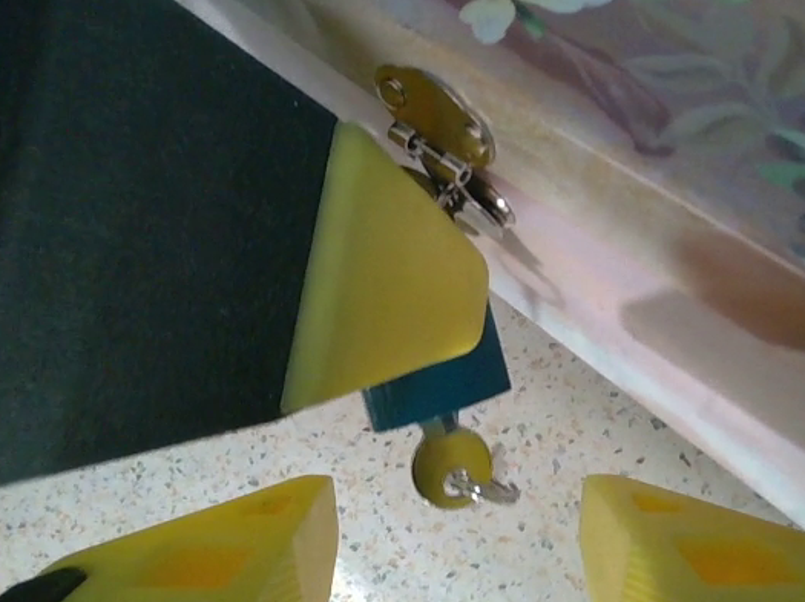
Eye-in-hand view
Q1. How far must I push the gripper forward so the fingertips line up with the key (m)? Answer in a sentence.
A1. The approach depth from the fingertips to the key is about 0.01 m.

